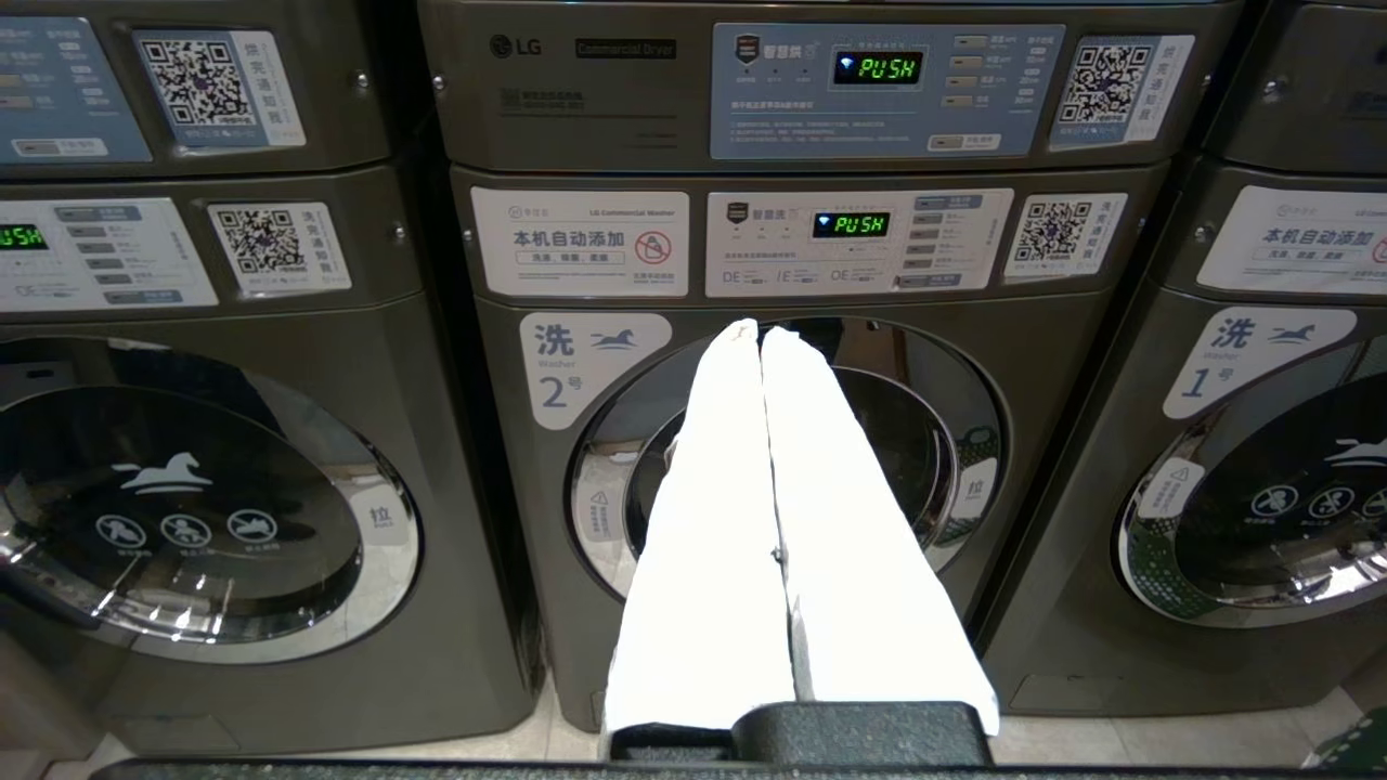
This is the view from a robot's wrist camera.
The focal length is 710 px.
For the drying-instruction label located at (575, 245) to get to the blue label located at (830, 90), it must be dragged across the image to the right.
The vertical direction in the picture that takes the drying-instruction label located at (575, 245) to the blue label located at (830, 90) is up.
